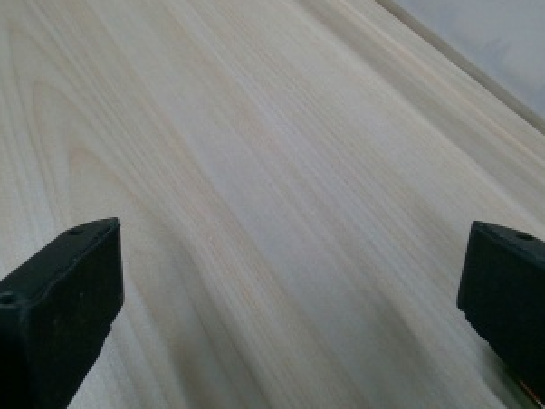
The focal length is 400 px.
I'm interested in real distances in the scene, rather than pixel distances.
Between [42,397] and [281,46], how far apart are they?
158 millimetres

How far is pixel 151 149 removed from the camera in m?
0.149

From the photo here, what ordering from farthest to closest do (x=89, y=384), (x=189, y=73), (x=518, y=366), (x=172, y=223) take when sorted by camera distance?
(x=189, y=73), (x=172, y=223), (x=89, y=384), (x=518, y=366)

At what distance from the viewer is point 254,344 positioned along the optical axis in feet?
0.381

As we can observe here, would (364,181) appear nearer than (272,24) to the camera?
Yes

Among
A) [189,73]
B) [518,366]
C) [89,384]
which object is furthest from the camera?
[189,73]

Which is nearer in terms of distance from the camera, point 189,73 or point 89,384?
point 89,384

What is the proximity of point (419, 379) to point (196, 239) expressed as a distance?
0.079 meters

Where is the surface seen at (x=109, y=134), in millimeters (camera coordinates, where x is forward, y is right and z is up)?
(152, -65, 28)

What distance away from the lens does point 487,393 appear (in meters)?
0.111

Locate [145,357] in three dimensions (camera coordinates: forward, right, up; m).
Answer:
(0.114, -0.038, -0.045)

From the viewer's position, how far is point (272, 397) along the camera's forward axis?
0.360ft

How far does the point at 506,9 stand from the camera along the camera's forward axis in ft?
0.462

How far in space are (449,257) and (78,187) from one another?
0.430 ft

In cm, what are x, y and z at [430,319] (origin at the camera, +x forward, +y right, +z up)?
(12.0, 4.7, -3.5)

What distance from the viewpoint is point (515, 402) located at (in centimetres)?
11.0

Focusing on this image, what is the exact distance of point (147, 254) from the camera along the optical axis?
12.9 centimetres

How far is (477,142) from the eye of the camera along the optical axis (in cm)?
15.1

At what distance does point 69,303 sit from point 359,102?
13.0 cm

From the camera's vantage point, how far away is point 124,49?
0.175 meters

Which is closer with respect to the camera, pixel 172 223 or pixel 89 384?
pixel 89 384

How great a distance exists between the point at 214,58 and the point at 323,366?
131mm
